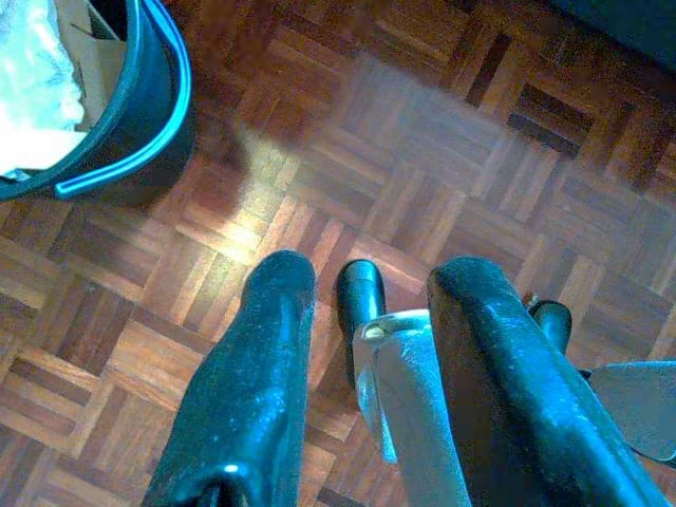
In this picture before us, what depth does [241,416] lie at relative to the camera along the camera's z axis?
0.054 metres

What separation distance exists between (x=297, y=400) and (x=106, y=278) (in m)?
0.684

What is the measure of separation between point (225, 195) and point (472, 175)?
387mm

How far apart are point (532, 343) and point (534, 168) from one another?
68.5cm

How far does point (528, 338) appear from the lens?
0.065m

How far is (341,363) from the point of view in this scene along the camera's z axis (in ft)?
2.185

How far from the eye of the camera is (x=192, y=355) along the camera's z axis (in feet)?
2.148

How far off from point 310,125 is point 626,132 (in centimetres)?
51.1

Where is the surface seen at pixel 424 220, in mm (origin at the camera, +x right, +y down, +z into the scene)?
(134, -52, 667)

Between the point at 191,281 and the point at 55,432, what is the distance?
1.019 ft

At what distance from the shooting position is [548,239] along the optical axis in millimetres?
675

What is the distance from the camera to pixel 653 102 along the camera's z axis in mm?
677

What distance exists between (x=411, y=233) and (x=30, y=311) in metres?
0.598

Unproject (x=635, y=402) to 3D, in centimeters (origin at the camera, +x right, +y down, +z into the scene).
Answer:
(27.9, 14.0, 39.3)

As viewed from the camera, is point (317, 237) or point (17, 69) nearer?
point (17, 69)

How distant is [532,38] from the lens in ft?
2.188

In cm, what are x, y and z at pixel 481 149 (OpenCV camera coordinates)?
(22.5, -16.4, 66.6)

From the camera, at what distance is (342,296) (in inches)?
25.06

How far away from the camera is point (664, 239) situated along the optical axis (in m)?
0.679

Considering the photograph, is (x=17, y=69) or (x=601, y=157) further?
(x=601, y=157)
